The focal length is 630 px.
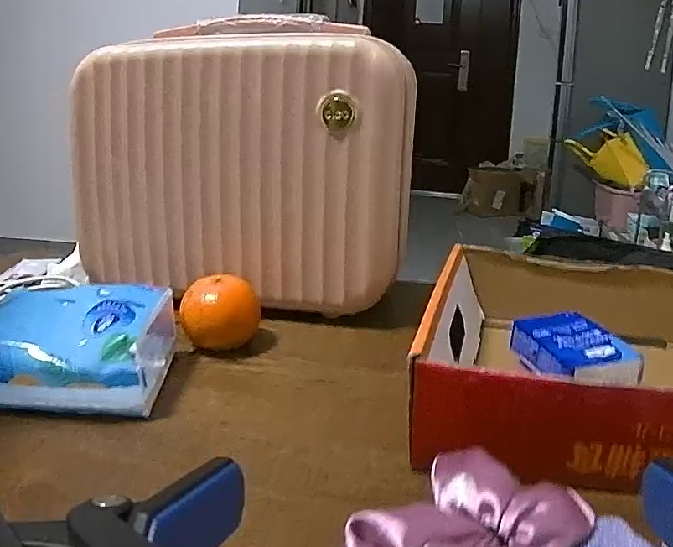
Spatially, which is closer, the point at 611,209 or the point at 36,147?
the point at 611,209

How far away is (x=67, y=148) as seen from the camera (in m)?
3.02

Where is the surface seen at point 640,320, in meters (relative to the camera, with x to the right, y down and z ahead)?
(0.261, 0.040, 0.496)

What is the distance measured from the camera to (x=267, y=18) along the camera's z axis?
1.838ft

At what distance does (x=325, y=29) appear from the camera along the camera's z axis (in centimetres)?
54.4

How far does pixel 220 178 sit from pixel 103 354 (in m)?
0.20

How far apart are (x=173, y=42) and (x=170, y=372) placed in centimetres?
27.1

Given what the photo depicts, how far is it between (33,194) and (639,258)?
3048mm

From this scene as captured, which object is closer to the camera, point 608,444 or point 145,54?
point 608,444

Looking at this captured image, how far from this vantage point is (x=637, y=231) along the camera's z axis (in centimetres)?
224.4

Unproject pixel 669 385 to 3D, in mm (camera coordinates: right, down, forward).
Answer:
(255, 86, 431)

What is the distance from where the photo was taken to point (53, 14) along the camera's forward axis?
2.81 metres

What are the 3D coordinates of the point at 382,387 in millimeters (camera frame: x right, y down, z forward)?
(32, 80, 437)

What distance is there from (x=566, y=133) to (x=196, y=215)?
8.877 feet

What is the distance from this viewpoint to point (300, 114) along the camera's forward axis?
1.598ft

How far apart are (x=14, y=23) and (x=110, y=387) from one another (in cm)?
329.4

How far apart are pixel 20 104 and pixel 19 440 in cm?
321.3

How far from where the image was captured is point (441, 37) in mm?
4545

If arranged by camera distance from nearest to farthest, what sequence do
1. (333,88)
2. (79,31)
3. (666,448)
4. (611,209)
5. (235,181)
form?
(666,448), (333,88), (235,181), (611,209), (79,31)

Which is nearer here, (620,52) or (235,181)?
(235,181)

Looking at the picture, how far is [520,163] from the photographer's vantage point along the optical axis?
4.57 metres

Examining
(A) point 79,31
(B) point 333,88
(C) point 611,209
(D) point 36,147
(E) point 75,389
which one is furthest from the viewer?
(D) point 36,147

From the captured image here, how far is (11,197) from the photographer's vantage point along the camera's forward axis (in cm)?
319.1
